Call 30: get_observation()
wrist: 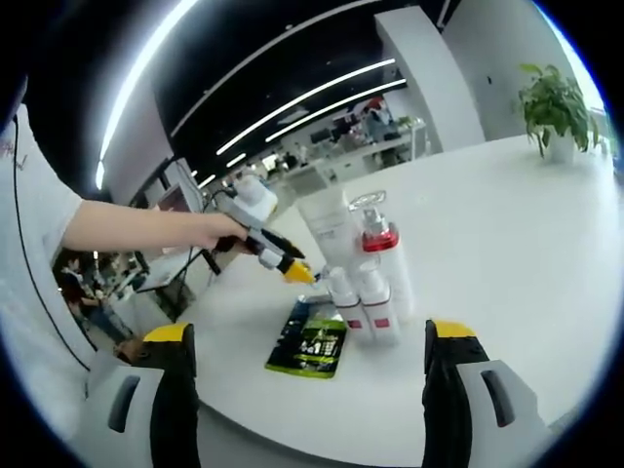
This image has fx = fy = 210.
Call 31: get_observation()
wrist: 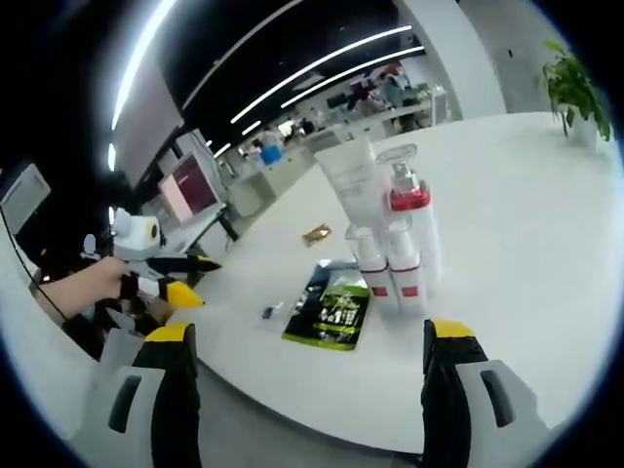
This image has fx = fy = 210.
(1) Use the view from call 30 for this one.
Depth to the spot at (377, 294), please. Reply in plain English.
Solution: Along the camera's viewing axis, the spot at (377, 294) is 7.0 in out.
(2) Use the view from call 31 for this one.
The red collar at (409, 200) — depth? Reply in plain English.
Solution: The depth of the red collar at (409, 200) is 6.3 in.
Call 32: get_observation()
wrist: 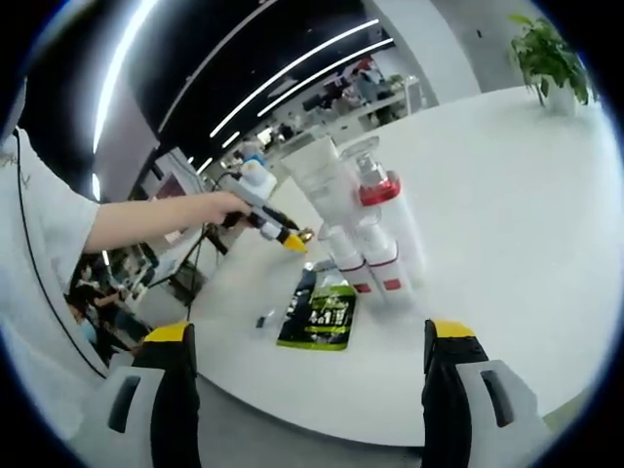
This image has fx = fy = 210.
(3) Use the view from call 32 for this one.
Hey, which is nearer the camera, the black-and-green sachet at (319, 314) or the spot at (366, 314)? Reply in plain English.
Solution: The nearer to the camera, of the black-and-green sachet at (319, 314) and the spot at (366, 314), is the spot at (366, 314).
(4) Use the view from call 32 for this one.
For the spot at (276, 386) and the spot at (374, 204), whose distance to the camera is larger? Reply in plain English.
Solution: Between the spot at (276, 386) and the spot at (374, 204), the one lying at greater depth is the spot at (276, 386).
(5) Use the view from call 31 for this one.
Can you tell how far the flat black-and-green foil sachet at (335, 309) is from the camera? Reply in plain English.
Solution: From the look of it, the flat black-and-green foil sachet at (335, 309) is 10.4 in from the camera.
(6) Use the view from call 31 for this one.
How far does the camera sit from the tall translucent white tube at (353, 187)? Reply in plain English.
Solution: Along the camera's viewing axis, the tall translucent white tube at (353, 187) is 7.6 in out.
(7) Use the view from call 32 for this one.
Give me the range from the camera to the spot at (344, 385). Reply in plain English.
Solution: The z-distance from the camera to the spot at (344, 385) is 6.6 in.
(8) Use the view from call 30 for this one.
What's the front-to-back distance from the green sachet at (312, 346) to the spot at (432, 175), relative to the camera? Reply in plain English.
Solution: Relative to the camera, the spot at (432, 175) is deeper than the green sachet at (312, 346) by 15.9 in.
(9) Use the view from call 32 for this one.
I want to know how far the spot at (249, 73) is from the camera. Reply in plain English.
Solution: Looking through the camera, the spot at (249, 73) is about 116.8 in away.
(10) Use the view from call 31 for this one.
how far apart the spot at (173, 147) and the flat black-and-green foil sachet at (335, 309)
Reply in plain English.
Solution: The Euclidean distance from the spot at (173, 147) to the flat black-and-green foil sachet at (335, 309) measures 34.4 in.
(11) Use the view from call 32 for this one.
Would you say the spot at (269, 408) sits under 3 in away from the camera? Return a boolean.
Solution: False
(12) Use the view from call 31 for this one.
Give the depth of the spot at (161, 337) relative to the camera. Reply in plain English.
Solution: From the lens, the spot at (161, 337) is about 2.8 in away.
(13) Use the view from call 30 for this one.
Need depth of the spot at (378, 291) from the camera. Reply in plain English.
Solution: From where the picture was taken, the spot at (378, 291) is about 7.0 in away.
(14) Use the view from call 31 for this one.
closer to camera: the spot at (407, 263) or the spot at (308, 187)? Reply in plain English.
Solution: Depth-wise, of the spot at (407, 263) and the spot at (308, 187), the nearer is the spot at (407, 263).
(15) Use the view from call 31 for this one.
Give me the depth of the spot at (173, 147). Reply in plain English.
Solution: The range from the camera to the spot at (173, 147) is 26.8 in.
